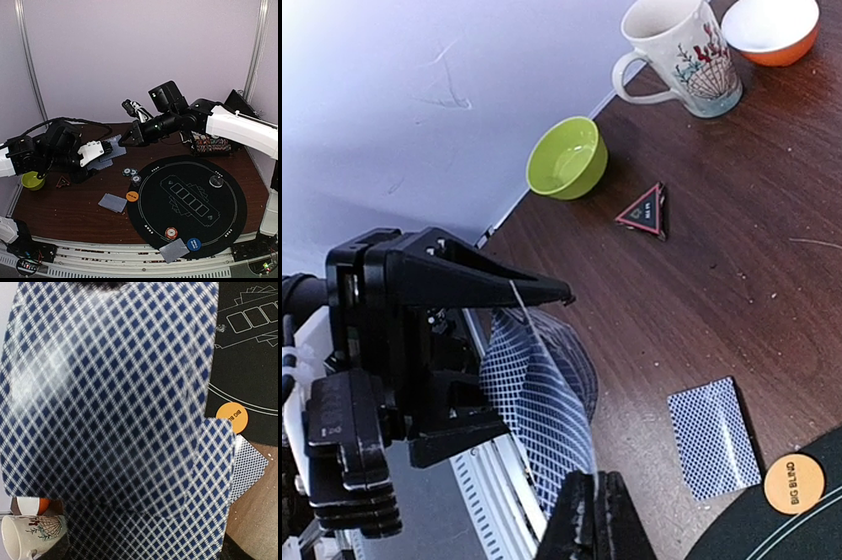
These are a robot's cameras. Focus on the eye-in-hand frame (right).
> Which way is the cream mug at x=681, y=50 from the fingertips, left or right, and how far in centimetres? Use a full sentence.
Centering the tool tip on the cream mug at x=681, y=50 calls for a sideways translation of 8.7 centimeters to the right.
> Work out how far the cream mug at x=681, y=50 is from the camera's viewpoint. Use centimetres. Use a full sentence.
The scene depth at the cream mug at x=681, y=50 is 35.8 centimeters.
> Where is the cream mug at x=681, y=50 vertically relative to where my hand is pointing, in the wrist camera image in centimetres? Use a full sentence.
In the gripper frame, the vertical correction needed to align with the cream mug at x=681, y=50 is 13.4 centimeters up.
